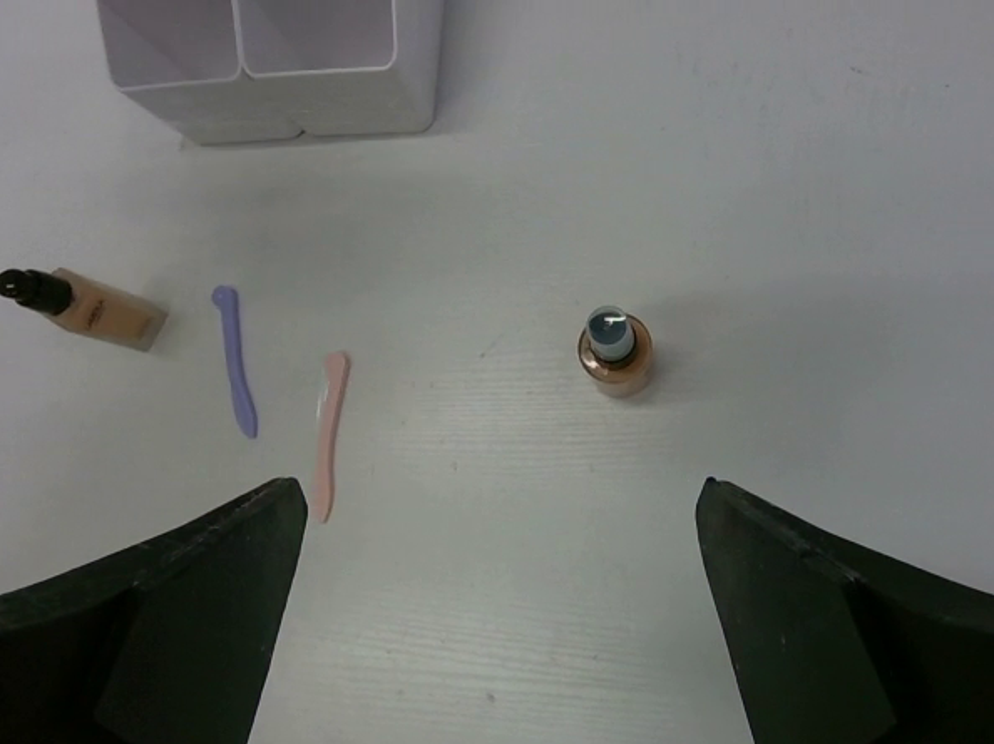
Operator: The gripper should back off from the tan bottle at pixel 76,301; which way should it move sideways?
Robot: Right.
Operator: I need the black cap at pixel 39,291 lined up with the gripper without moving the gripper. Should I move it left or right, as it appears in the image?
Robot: Right.
